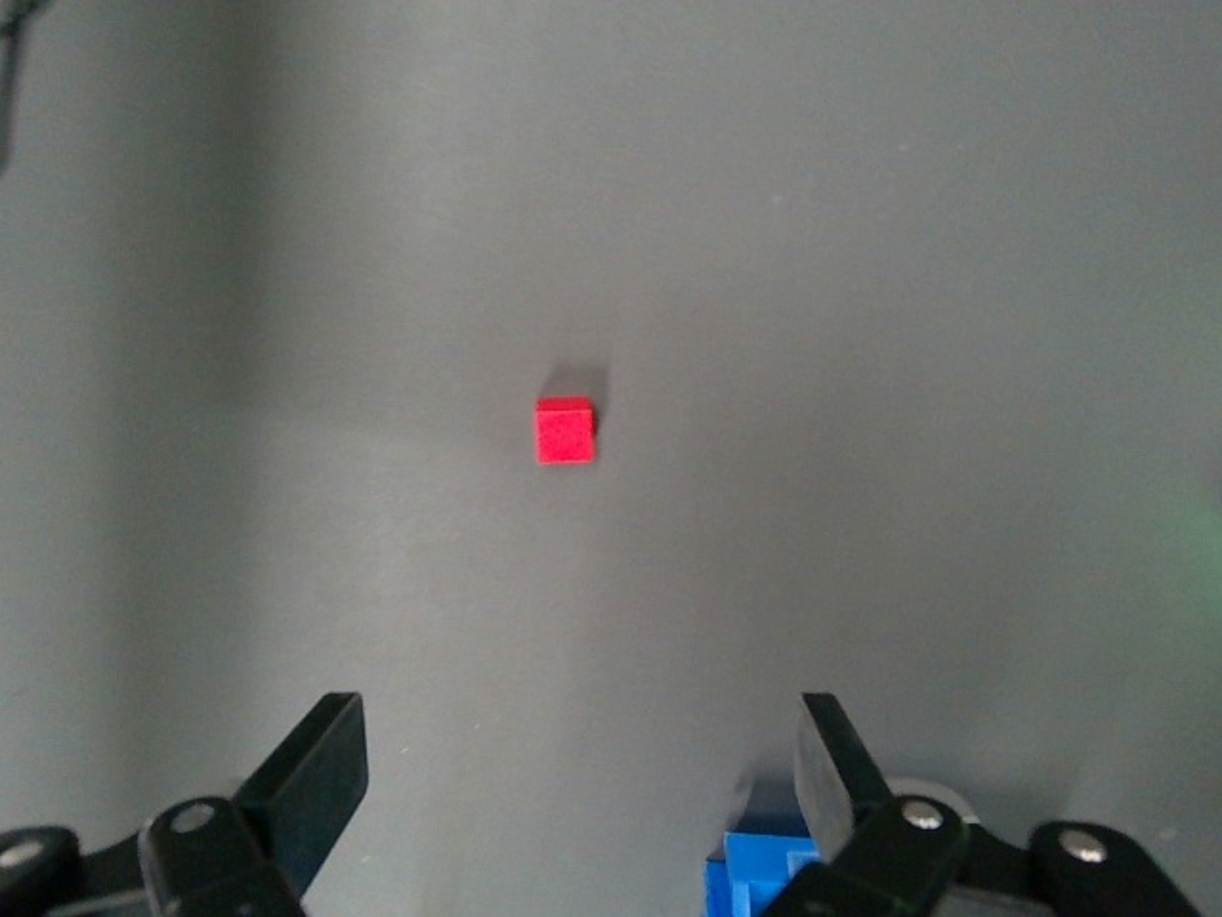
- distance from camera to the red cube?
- Approximately 47.7 cm.
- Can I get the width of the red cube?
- Approximately 3.7 cm.
